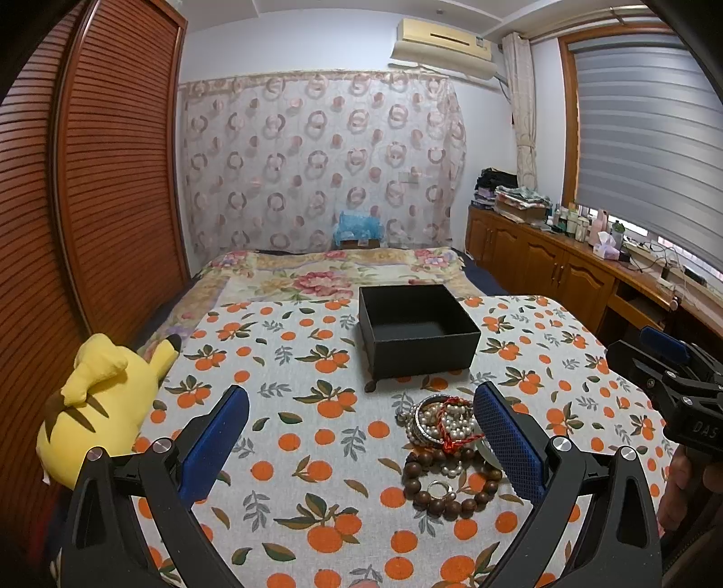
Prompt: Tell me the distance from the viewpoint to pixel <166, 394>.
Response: 26.7cm

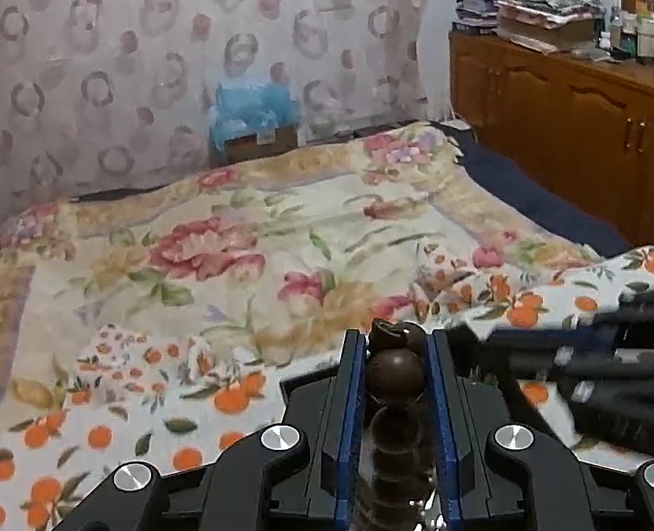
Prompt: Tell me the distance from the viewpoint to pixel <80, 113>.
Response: 177.0cm

